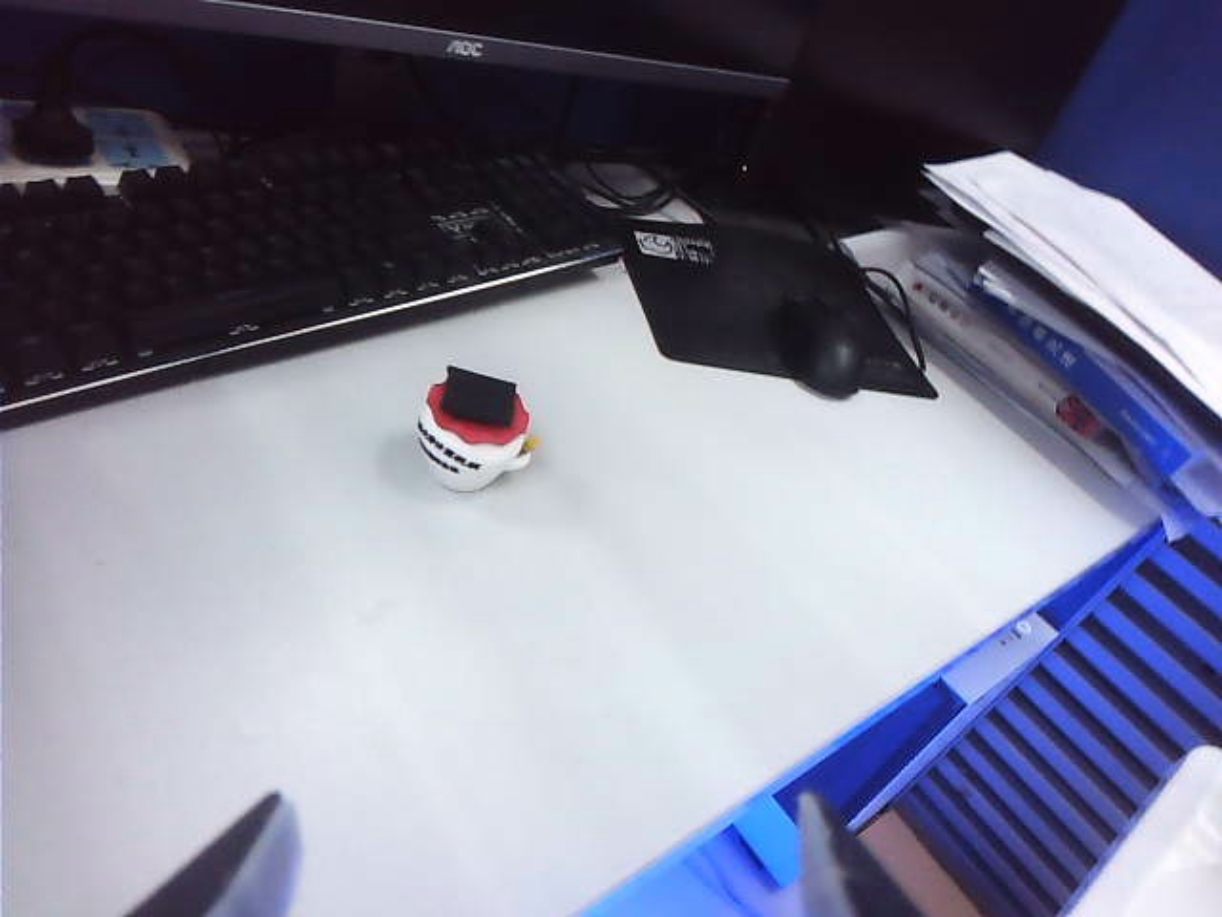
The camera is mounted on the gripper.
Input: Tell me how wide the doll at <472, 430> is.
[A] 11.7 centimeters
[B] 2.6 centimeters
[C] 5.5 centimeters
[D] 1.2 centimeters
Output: C
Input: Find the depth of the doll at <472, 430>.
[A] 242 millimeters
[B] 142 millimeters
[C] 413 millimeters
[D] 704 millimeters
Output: C
